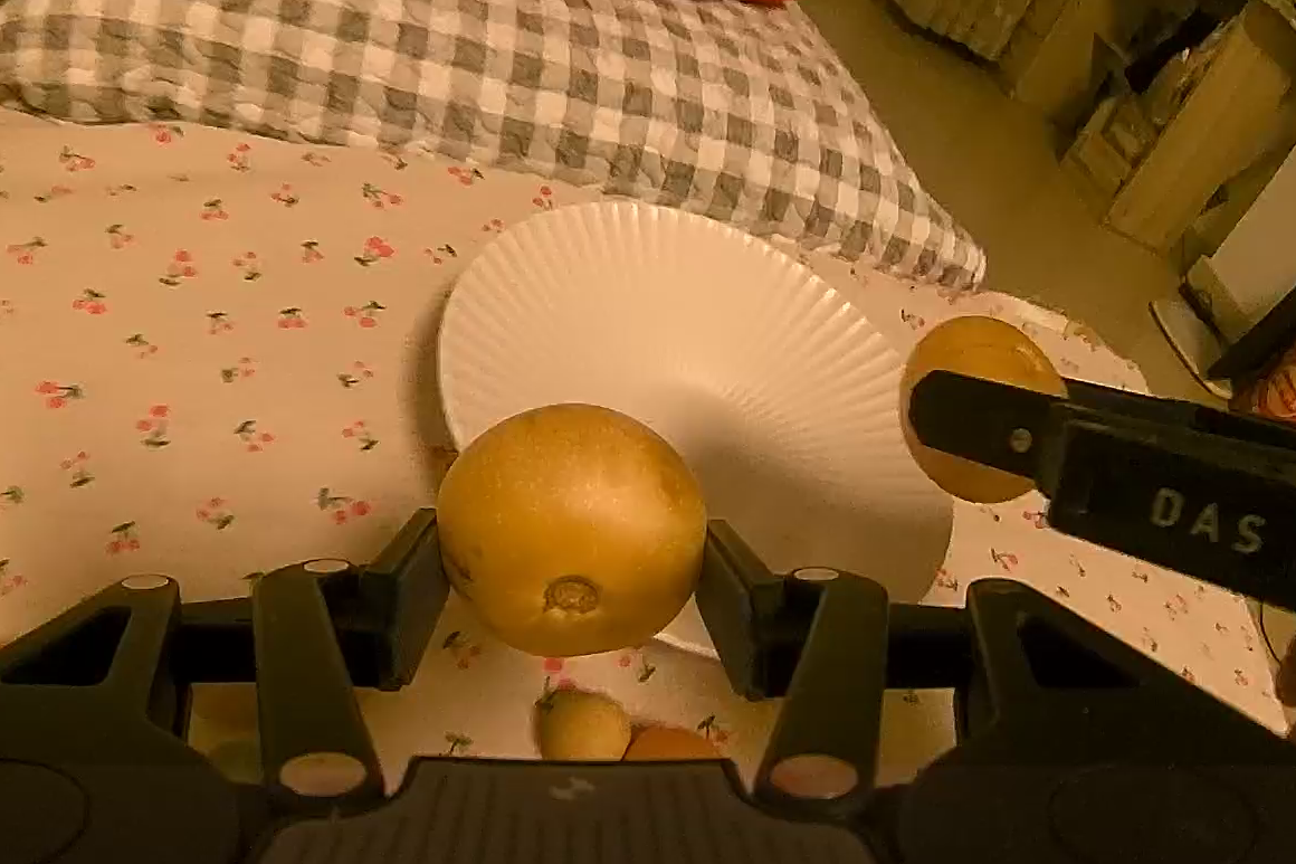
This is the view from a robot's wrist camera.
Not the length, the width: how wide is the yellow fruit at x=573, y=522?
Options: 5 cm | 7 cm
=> 5 cm
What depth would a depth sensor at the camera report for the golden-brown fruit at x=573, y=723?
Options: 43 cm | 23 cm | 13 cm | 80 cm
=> 23 cm
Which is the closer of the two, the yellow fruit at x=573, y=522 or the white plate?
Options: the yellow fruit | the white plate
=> the yellow fruit
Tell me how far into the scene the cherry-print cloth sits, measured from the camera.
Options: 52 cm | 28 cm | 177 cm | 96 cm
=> 28 cm
